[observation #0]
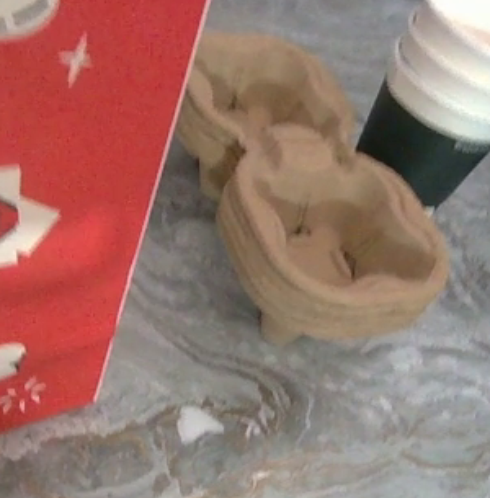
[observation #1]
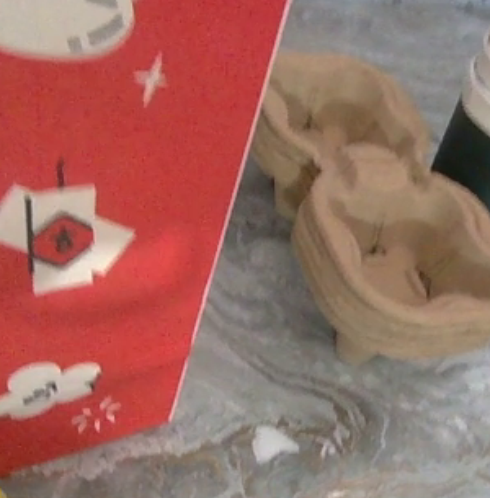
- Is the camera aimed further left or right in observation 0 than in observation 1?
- Right.
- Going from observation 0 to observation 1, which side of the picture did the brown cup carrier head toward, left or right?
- Right.
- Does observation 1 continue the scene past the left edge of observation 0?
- Yes.
